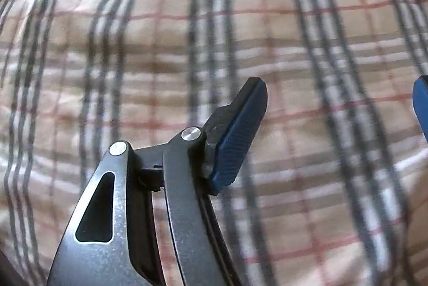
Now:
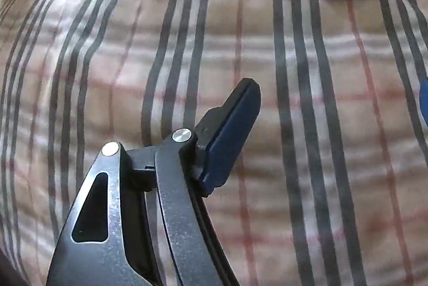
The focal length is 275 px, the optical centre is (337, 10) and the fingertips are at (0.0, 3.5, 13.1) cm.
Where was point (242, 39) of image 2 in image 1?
out of view
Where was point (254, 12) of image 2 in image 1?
out of view
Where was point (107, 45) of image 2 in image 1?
out of view
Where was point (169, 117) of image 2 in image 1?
[108, 28]
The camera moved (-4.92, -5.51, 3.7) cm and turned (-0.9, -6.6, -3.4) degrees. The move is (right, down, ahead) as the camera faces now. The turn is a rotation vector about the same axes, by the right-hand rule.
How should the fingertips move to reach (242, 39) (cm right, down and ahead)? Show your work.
Match in image 1: out of view, so can't triangulate
Depth ≈ 16.5 cm
Right of the camera ≈ -6.0 cm
Down from the camera ≈ 1.8 cm
Offset = (right, down, depth) - fingertips = (-6.0, 1.8, 16.5) - (0.0, 3.5, 13.1) = (-6.0, -1.7, 3.4) cm
If I closed now, would that point be between the fingertips? no
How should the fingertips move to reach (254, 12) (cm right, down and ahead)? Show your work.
Match in image 1: out of view, so can't triangulate
Depth ≈ 18.0 cm
Right of the camera ≈ -5.6 cm
Down from the camera ≈ 0.1 cm
Offset = (right, down, depth) - fingertips = (-5.6, 0.1, 18.0) - (0.0, 3.5, 13.1) = (-5.6, -3.4, 4.9) cm
If I closed now, would that point be between the fingertips? no
